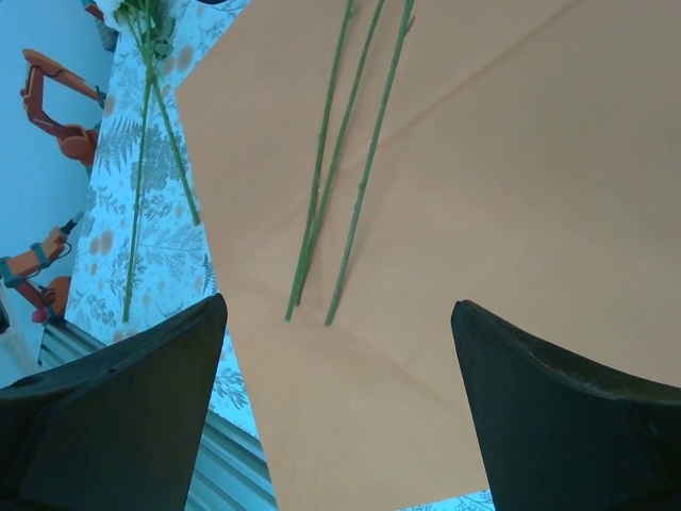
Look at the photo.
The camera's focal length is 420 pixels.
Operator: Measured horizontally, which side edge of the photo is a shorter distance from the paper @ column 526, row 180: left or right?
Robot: Right.
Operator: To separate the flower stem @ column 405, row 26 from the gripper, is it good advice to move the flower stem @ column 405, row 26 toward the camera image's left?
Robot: No.
